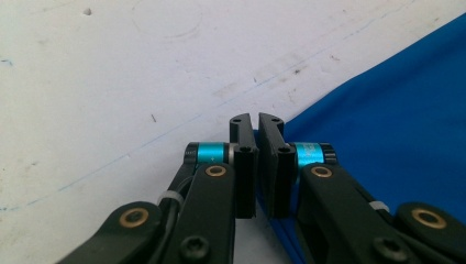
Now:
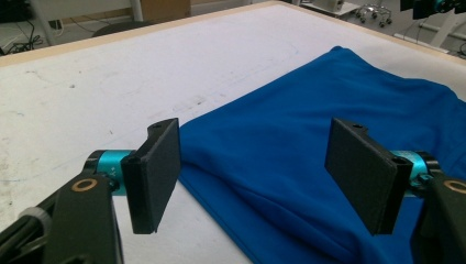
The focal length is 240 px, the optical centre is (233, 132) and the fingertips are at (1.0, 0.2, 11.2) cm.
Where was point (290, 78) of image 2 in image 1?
[454, 36]
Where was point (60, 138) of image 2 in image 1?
[72, 121]
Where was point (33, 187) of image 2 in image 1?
[29, 228]
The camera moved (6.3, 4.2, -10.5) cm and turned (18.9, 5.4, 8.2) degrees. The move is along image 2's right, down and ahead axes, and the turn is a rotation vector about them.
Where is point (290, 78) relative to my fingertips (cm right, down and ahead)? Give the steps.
In image 1: (454, 36)
Lens distortion: small
Corrected for the turn = (454, 36) rotated by (-18.9, -5.4, -8.2) degrees = (392, 99)
Parallax in x = 392 - 290 = 102 px
Pixels from centre = 392 - 233 = 159 px
Depth = (focal length × move right - pixels from centre × move ahead) / parallax = (240 × 6.3 - 159 × (-10.5)) / 102 = (1512 - (-1669.5)) / 102 = 3181.5 / 102 = 31.2 cm
Right of the camera = (x - centre x) × depth / focal length = (290 - 233) × 31.2 / 240 = 7.4 cm
Down from the camera = (y - centre y) × depth / focal length = (78 - 132) × 31.2 / 240 = -7.0 cm
Offset = (right, down, depth) - fingertips = (7.4, -7.0, 31.2) - (1.0, 0.2, 11.2) = (6.4, -7.2, 20.0) cm
Between the fingers? no
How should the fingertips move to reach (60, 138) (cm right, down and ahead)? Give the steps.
In image 1: (72, 121)
Lens distortion: small
Corrected for the turn = (72, 121) rotated by (-18.9, -5.4, -8.2) degrees = (32, 233)
Parallax in y = 233 - 138 = 95 px
Pixels from centre = 233 - 132 = 101 px
Depth = (focal length × move down - pixels from centre × move ahead) / parallax = (240 × 4.2 - 101 × (-10.5)) / 95 = (1008 - (-1060.5)) / 95 = 2068.5 / 95 = 21.8 cm
Right of the camera ≈ -15.9 cm
Down from the camera ≈ 0.5 cm
Offset = (right, down, depth) - fingertips = (-15.9, 0.5, 21.8) - (1.0, 0.2, 11.2) = (-16.9, 0.3, 10.6) cm
Between the fingers? no
